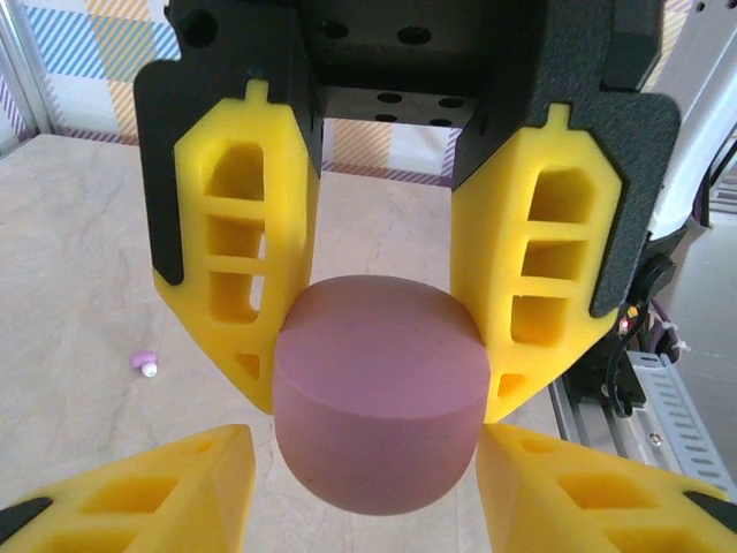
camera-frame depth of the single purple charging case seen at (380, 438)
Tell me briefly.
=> Estimated at 6.8 cm.
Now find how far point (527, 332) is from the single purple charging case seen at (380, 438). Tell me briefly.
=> Straight line: 4.2 cm.
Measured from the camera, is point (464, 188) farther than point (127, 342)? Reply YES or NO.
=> NO
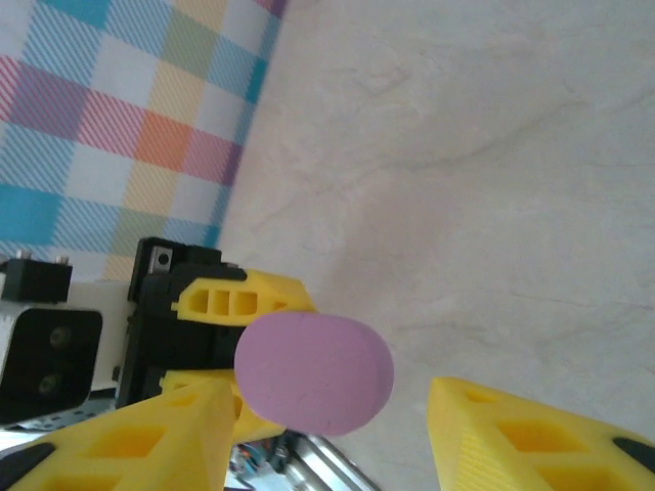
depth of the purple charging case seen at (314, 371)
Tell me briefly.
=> Estimated at 13.7 cm.
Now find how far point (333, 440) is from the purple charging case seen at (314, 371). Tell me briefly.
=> Straight line: 41.0 cm.
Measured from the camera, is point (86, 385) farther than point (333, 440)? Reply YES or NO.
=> NO
